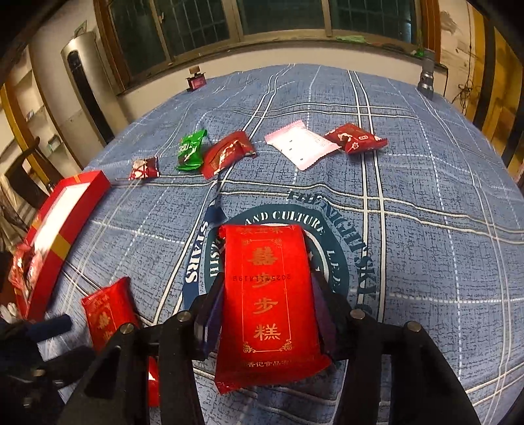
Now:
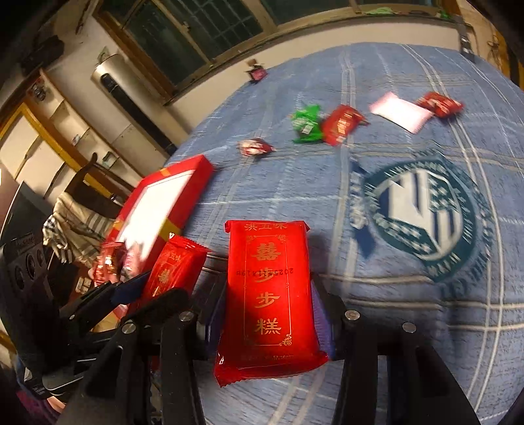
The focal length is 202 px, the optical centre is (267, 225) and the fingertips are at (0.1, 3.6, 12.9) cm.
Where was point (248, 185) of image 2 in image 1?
[125, 211]
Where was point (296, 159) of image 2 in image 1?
[170, 191]
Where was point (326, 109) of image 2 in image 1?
[222, 134]
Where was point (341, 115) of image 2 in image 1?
[227, 144]
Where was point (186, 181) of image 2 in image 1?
[79, 197]
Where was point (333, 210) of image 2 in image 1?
[175, 258]
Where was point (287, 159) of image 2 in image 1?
[164, 188]
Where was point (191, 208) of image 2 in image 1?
[82, 225]
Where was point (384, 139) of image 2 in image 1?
[265, 177]
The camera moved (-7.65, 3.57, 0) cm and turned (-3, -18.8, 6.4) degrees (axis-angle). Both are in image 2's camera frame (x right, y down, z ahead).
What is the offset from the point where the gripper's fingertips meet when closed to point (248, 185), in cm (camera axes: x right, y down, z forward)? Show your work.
In image 1: (125, 211)
Lens distortion: too large to triangulate
Depth by eye ~ 24.5 cm
Right of the camera = (x - centre x) * depth / focal length = (248 - 267) * 24.5 / 202 = -2.3 cm
Down from the camera = (y - centre y) * depth / focal length = (185 - 225) * 24.5 / 202 = -4.9 cm
From the fingertips = (right, down, depth) - fingertips = (-2.3, -4.9, 24.5) - (0.1, 3.6, 12.9) = (-2.4, -8.5, 11.6) cm
Is that point where the fingertips would close? no
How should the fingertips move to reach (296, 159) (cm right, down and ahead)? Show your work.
In image 1: (170, 191)
Lens distortion: too large to triangulate
Depth by eye ~ 22.9 cm
Right of the camera ~ 3.5 cm
Down from the camera ~ -7.8 cm
From the fingertips = (right, down, depth) - fingertips = (3.5, -7.8, 22.9) - (0.1, 3.6, 12.9) = (3.4, -11.4, 10.0) cm
Is that point where the fingertips would close? no
